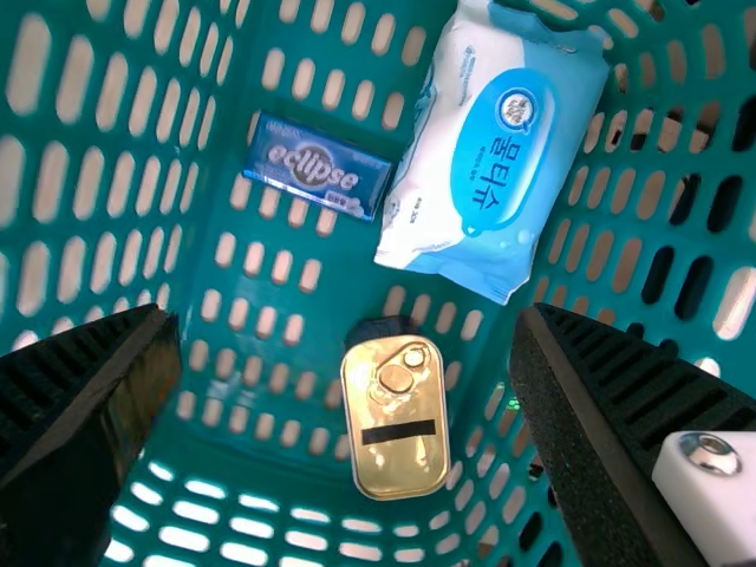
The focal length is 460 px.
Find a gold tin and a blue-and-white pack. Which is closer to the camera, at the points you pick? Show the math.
Gold tin: at (392, 377), depth ≈ 25.4 cm
Blue-and-white pack: at (513, 88), depth ≈ 21.9 cm
Depths: 21.9 < 25.4
Closer: blue-and-white pack
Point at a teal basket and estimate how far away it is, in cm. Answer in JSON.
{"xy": [132, 99], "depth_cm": 17.3}
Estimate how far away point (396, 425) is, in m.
0.260
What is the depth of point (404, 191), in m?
0.237
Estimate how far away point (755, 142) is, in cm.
16.1
